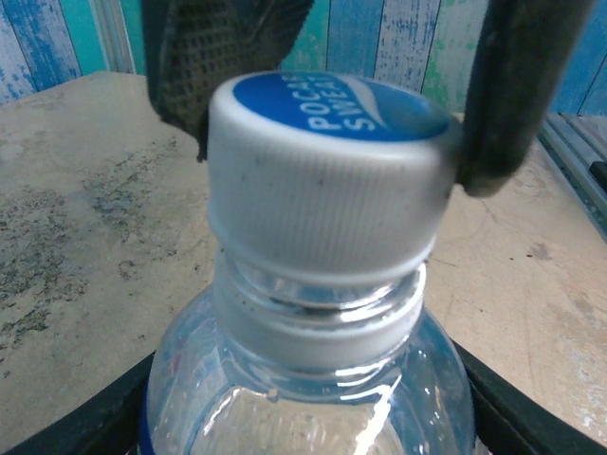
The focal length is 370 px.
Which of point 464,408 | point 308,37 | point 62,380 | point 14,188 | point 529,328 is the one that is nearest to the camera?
point 464,408

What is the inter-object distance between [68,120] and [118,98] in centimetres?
9.7

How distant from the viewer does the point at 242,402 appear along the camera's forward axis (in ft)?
0.230

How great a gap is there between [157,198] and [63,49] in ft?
1.490

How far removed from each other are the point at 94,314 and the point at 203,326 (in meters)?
0.177

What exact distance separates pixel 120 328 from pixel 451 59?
0.587 meters

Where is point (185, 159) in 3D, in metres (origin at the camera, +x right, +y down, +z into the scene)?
(-0.127, -0.072, 0.392)

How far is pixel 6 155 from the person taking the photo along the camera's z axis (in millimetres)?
380

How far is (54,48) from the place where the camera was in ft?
1.891

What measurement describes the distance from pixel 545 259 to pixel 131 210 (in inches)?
13.24

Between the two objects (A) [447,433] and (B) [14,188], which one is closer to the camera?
(A) [447,433]

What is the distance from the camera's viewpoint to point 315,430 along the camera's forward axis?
6.7cm

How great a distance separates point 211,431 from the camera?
0.067 meters

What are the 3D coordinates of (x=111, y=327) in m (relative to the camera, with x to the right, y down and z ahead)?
(-0.113, 0.058, 0.214)

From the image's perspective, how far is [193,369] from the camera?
0.075 metres

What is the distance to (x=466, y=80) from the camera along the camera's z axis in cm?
58.6

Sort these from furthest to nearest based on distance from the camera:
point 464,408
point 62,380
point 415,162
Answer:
point 62,380
point 464,408
point 415,162

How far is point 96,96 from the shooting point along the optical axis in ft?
1.778

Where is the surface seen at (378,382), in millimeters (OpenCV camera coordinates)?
(15, 31, 74)

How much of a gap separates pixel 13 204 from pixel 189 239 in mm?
163

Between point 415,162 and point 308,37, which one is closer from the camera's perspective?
point 415,162

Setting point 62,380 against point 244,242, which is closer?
point 244,242

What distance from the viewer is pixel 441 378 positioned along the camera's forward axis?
7.6 cm
